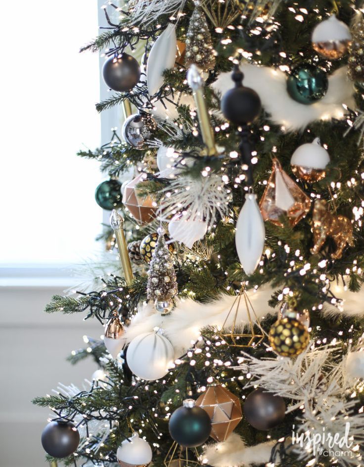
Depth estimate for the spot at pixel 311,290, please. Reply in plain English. Somewhere near 5 ft.
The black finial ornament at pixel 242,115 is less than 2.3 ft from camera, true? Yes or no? no
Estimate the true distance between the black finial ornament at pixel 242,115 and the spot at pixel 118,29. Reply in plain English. Just about 2 ft.
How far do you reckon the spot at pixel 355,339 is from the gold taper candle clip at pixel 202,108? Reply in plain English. I get 2 ft.
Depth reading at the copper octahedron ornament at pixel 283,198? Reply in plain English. 5 ft or so.
